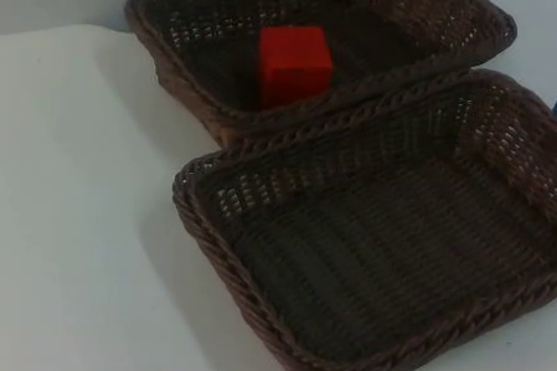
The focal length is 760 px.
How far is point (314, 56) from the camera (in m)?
0.59
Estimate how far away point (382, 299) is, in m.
0.51
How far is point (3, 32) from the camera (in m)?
0.70
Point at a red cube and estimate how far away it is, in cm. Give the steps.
Location: (295, 63)
Endpoints: (259, 67), (331, 67)
Apparent size = 331 − 259 = 72 px
Actual size ≈ 5.5 cm
Distance from the camera = focal length × actual size / apparent size = 760 × 5.5 / 72 = 58.1 cm
